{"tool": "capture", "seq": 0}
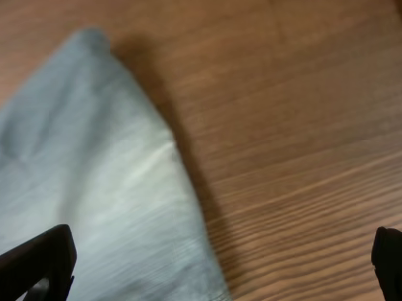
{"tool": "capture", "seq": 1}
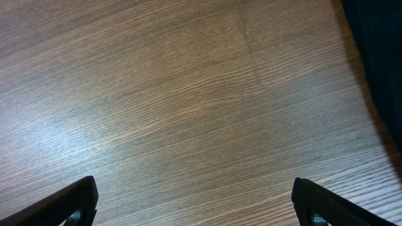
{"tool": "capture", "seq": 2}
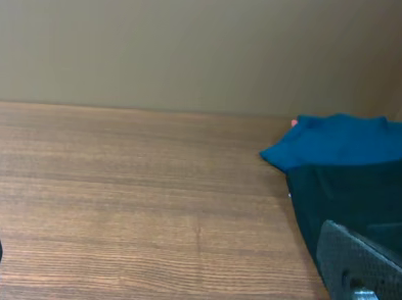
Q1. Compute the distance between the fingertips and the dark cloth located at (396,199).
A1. approx. 40cm

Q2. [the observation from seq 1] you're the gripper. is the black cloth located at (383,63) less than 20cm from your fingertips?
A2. no

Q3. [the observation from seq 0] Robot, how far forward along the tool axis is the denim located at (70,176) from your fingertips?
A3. approx. 15cm

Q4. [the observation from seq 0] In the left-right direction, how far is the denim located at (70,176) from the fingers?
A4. left by 13cm

